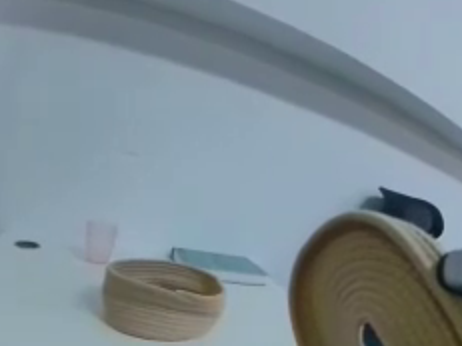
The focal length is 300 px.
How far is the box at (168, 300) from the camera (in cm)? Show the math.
Actual size ≈ 18.7 cm
Edge pixels: (103, 300), (223, 300)
Apparent size = 223 − 103 = 120 px
Depth = focal length × actual size / apparent size = 300 × 18.7 / 120 = 46.8 cm
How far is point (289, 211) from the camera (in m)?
0.988
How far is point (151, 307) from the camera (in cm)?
42.9
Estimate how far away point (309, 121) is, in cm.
95.5
